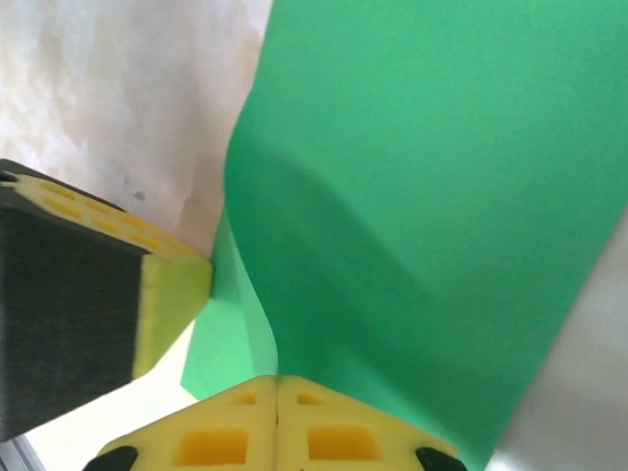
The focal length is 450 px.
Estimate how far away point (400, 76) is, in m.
0.102
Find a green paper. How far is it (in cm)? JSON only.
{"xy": [433, 157], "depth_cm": 9.9}
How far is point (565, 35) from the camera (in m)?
0.083
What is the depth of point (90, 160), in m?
0.185
